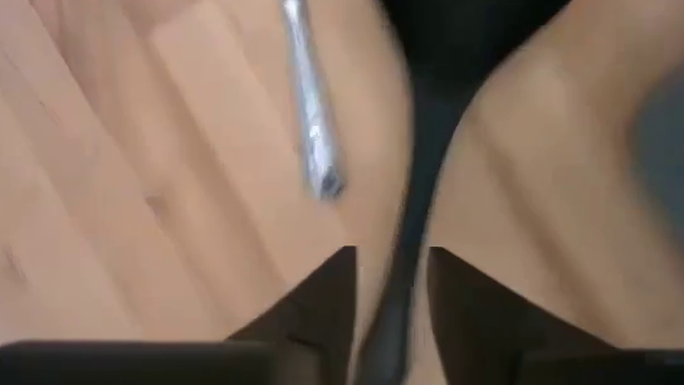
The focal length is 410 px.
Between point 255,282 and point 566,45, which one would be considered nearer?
point 566,45

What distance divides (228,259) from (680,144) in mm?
252

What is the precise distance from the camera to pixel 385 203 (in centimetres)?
22.5

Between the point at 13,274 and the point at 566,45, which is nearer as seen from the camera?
the point at 566,45

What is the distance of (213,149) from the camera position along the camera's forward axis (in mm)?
237

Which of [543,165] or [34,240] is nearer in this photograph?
[543,165]

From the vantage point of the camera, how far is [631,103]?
0.20 m

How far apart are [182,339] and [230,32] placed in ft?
0.60

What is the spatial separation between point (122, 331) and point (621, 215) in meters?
0.29

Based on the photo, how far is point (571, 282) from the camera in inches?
8.36

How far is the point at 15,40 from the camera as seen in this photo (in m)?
0.25

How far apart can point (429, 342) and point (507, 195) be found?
9.2 cm

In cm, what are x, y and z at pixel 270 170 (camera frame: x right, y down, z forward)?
(-4.0, -1.2, 23.3)

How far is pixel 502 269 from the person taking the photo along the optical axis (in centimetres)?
21.8

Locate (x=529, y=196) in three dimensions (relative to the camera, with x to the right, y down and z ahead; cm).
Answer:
(10.1, 0.2, 21.3)

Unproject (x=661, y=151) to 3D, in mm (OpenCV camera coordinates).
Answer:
(166, -21, 201)

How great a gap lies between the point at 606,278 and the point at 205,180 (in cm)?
22.8

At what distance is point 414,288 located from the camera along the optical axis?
0.736ft

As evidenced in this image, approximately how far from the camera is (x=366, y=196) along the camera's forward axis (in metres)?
0.23

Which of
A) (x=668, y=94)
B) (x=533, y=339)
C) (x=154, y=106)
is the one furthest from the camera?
(x=154, y=106)

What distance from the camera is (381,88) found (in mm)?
221

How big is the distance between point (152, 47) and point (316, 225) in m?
0.14

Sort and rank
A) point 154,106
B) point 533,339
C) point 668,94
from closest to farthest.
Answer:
point 533,339, point 668,94, point 154,106
